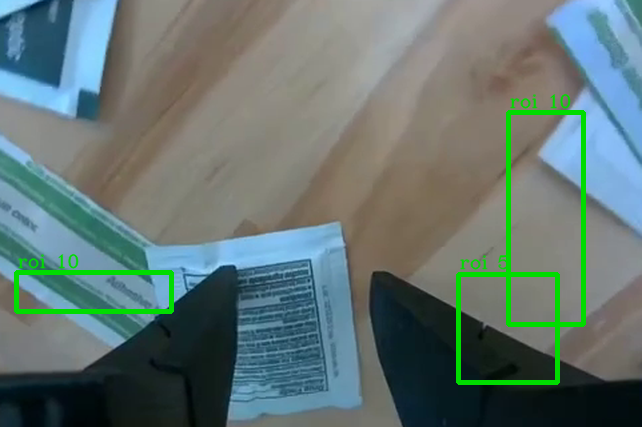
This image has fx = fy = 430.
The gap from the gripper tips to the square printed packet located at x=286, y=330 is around 0.7 inches.
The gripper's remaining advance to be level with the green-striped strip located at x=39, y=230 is 0.5 inches.
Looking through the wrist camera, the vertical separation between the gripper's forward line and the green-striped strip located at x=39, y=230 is 0.4 inches up.
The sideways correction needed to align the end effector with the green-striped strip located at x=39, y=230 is 2.9 inches left.
